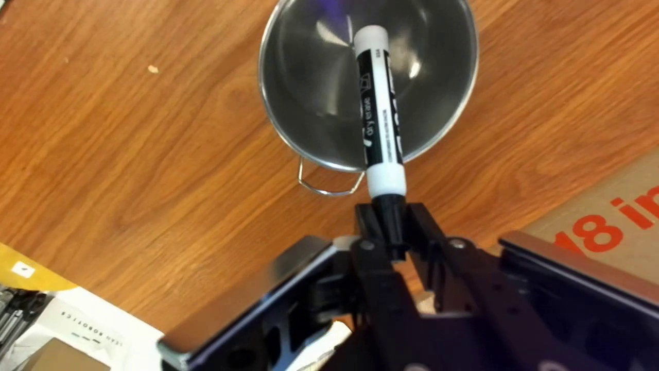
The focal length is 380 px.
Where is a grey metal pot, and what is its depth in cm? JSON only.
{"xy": [307, 66], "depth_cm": 21.6}
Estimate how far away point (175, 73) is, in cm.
23.0
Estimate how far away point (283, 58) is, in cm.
20.8
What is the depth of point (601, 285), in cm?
10.4
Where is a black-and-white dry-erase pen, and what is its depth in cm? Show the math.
Position in the image: (385, 171)
Edge pixels: (363, 137), (399, 133)
Span in pixels = √((399 − 363)² + (137 − 133)²) = 36 px
Real span ≈ 1.6 cm
Depth = focal length × real span ÷ span in pixels = 380 × 1.6 ÷ 36 = 16.9 cm
